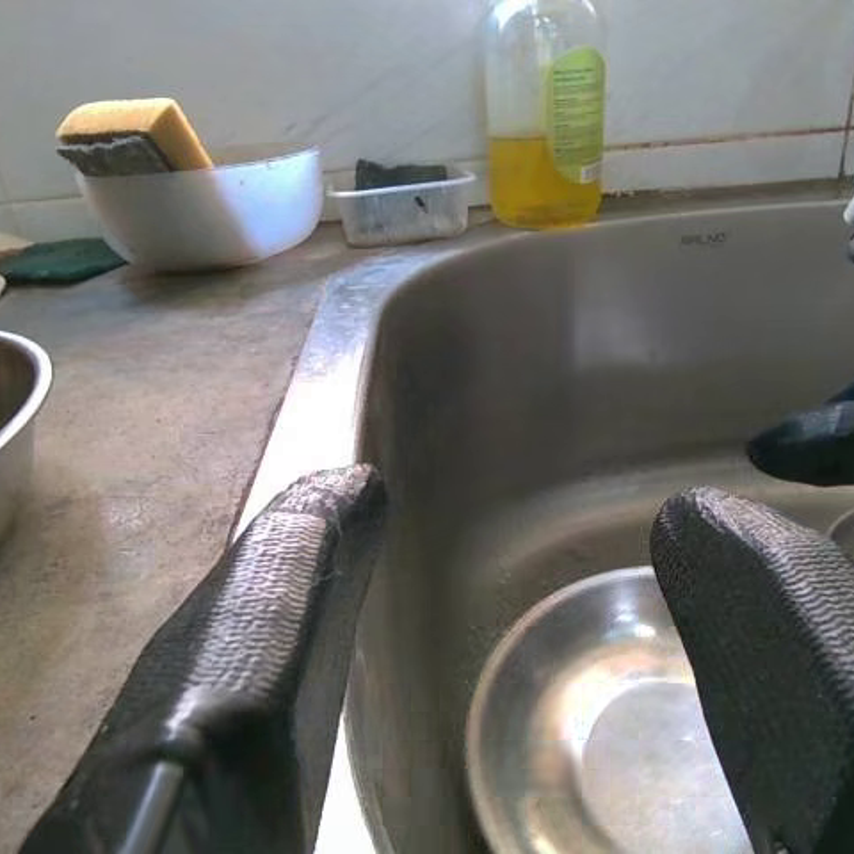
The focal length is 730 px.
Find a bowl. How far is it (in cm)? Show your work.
Position in the image: (221, 217)
Edges: (101, 225), (320, 203)
Apparent size = √((320 - 101)² + (225 - 203)²) = 220 px
True size ≈ 11.7 cm
Depth = focal length · true size / apparent size = 730 · 11.7 / 220 = 38.8 cm
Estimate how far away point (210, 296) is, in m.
0.359
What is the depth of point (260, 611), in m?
0.065
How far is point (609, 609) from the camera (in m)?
0.369
